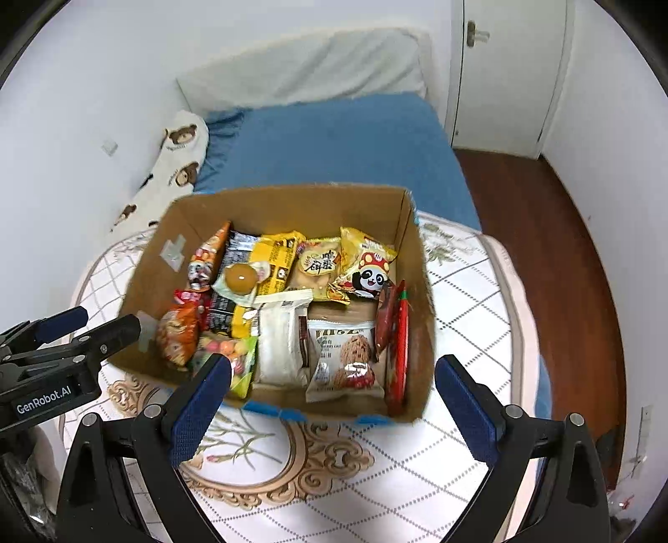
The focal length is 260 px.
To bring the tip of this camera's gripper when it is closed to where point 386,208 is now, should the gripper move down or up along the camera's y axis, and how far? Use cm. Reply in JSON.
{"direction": "up", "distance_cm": 13.4}

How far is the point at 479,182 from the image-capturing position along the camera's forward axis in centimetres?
140.7

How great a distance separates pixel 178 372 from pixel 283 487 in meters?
0.219

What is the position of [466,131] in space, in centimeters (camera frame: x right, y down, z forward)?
(94.8, -105.6, 139.7)

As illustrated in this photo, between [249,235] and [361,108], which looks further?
[361,108]

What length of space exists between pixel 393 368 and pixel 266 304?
0.170 m

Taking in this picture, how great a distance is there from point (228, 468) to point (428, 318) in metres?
0.320

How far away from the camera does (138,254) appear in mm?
422

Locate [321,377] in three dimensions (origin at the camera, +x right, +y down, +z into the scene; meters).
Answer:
(-0.013, 0.112, 0.277)

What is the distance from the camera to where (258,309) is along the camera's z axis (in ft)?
1.016

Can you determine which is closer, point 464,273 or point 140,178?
point 464,273

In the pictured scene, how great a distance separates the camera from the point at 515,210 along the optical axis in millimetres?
1277

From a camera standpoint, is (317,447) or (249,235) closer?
(317,447)

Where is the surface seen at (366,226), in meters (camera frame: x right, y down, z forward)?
(0.049, -0.079, 0.366)

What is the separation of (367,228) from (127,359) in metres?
0.393

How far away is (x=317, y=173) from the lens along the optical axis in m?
0.958

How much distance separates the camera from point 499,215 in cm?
127.4

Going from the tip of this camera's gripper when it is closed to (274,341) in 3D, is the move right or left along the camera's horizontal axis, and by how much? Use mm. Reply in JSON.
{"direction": "left", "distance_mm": 69}

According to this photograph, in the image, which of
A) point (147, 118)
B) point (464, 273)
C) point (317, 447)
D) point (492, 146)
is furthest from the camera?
point (492, 146)

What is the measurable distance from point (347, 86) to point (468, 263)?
1.414 metres

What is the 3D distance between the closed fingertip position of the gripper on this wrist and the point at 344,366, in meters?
0.162

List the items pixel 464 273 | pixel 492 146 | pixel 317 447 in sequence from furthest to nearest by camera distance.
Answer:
pixel 492 146 → pixel 464 273 → pixel 317 447

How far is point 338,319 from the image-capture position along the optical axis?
1.108 ft

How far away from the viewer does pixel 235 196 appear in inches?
13.12

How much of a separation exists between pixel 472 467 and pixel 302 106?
5.484ft

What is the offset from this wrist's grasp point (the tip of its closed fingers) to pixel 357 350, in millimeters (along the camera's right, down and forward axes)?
(27, 46, 159)

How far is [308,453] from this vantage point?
263 mm
